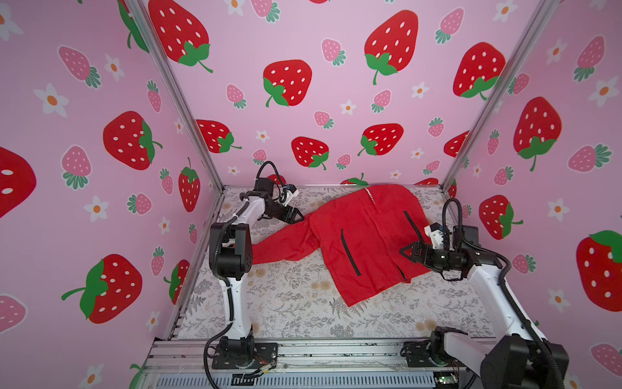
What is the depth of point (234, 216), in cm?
61.2
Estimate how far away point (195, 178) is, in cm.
105.7
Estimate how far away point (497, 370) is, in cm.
41.3
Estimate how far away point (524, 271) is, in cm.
78.5
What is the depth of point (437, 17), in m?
0.735
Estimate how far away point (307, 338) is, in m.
0.791
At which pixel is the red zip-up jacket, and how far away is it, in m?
(360, 235), 0.964 m
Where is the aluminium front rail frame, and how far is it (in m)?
(184, 364), 0.735 m
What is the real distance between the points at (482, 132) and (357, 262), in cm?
75.5
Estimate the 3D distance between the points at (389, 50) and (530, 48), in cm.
44.6
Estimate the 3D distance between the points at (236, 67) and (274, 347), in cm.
96.0
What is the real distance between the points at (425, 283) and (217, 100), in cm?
107.2
